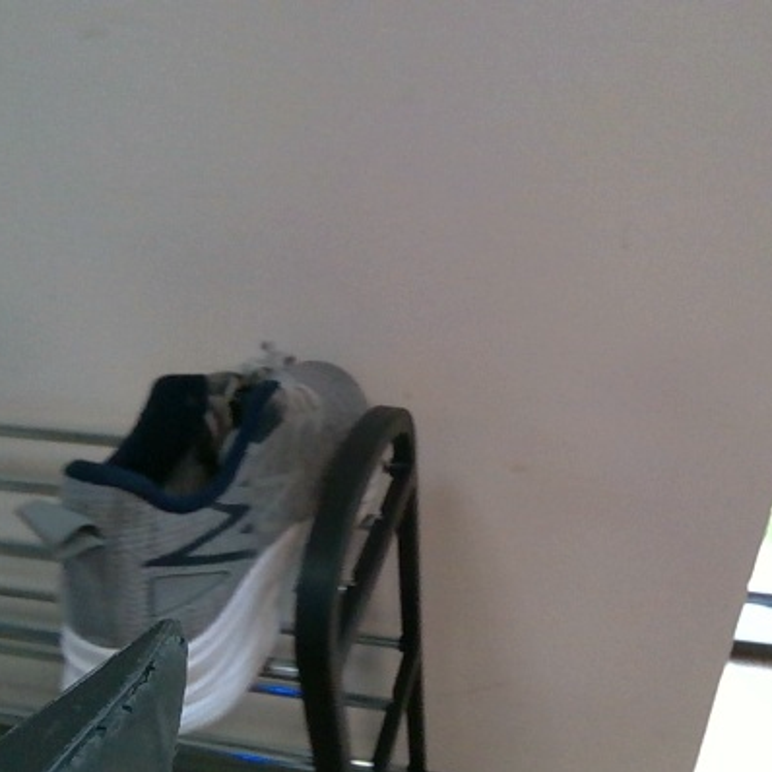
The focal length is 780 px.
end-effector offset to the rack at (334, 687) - 5.3 cm to the left / 16.2 cm down / 15.2 cm forward
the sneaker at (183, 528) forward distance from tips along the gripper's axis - 18.9 cm
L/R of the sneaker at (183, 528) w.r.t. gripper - left
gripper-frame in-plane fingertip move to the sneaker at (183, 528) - 11.7 cm to the left / 11.0 cm down
